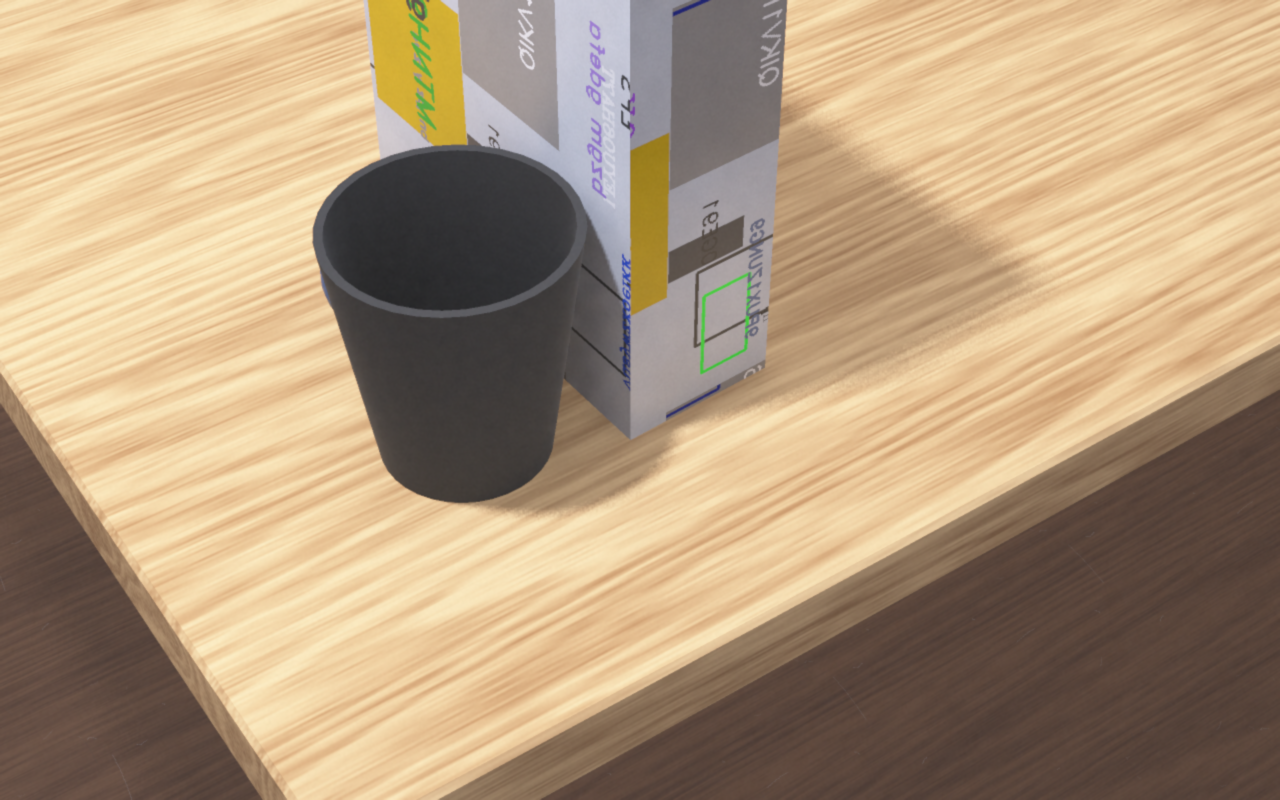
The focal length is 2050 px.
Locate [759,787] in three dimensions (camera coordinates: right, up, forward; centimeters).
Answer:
(9.4, -30.5, 160.8)

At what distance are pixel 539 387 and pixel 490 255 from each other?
57 millimetres

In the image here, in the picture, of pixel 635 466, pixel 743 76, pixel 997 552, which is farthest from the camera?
pixel 997 552

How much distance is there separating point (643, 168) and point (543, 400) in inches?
3.20

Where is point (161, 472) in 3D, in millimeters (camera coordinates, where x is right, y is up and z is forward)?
(-154, -23, 657)

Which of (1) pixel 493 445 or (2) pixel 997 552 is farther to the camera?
(2) pixel 997 552

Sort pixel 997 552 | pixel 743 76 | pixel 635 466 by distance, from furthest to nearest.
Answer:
pixel 997 552 → pixel 635 466 → pixel 743 76

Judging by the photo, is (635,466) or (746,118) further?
(635,466)

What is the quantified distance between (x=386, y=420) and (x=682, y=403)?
0.10 metres

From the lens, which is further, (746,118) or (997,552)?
(997,552)

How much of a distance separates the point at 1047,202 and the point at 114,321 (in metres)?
0.34

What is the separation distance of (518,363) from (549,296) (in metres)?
0.03

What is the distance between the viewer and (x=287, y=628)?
0.61 meters

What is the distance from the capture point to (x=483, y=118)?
653 mm

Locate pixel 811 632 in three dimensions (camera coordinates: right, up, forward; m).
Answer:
(0.053, -0.072, 0.635)

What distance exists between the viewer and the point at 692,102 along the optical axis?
1.938ft

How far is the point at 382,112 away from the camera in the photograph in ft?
2.34

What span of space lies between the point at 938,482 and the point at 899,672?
106.3cm

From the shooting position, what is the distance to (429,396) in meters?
0.60

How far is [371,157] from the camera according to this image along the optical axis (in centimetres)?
77.7

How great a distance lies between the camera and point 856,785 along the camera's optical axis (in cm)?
161.0

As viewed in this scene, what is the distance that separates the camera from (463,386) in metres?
0.60

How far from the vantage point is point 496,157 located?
24.90 inches
